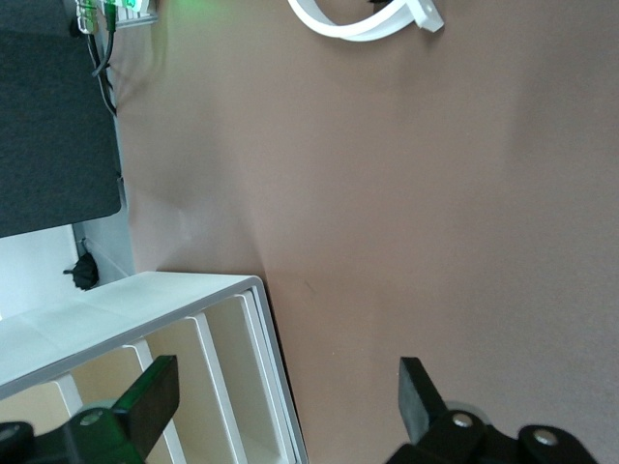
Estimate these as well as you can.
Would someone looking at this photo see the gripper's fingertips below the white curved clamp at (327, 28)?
yes
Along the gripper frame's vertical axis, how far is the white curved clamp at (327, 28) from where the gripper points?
8.2 in up
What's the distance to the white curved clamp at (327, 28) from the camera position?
11.1 in
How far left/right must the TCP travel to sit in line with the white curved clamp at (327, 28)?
0.8 in to the right
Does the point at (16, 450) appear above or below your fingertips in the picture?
below
